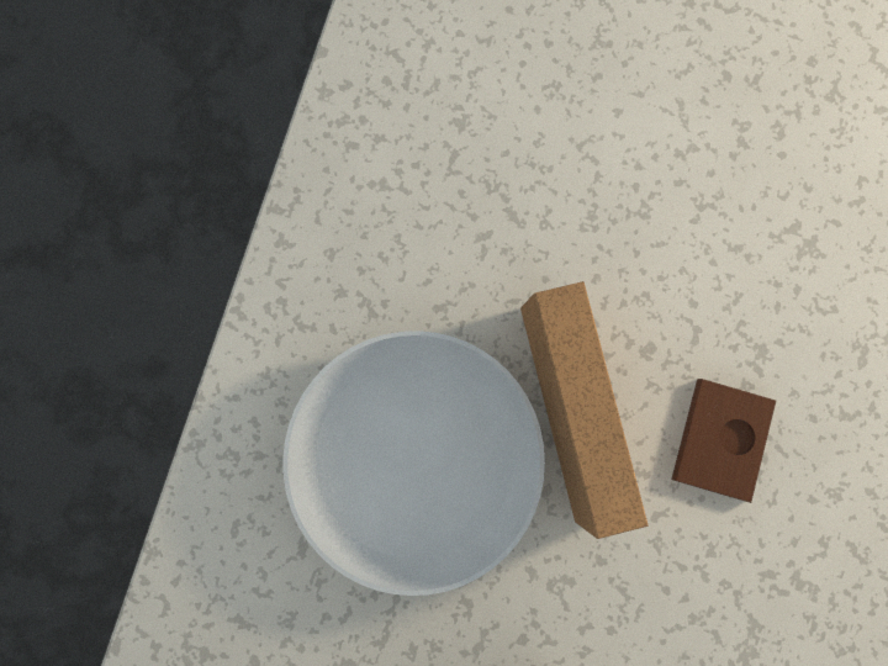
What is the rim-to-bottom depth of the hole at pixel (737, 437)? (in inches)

0.2

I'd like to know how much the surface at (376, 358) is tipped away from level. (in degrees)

53

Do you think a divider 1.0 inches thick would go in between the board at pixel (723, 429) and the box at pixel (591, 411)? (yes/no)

Yes.

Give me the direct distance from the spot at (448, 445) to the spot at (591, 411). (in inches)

3.7

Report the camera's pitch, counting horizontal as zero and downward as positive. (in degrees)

84

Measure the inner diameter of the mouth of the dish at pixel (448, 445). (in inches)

5.5

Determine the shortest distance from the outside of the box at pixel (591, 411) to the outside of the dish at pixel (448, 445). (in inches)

0.4

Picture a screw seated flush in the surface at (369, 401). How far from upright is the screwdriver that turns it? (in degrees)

0

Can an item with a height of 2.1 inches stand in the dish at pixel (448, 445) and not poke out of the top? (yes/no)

No.

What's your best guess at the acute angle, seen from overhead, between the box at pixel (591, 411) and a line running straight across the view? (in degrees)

76

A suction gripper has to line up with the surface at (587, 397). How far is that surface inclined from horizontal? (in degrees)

0

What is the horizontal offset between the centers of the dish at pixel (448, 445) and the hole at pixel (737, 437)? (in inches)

7.4

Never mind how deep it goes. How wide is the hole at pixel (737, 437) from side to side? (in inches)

0.8

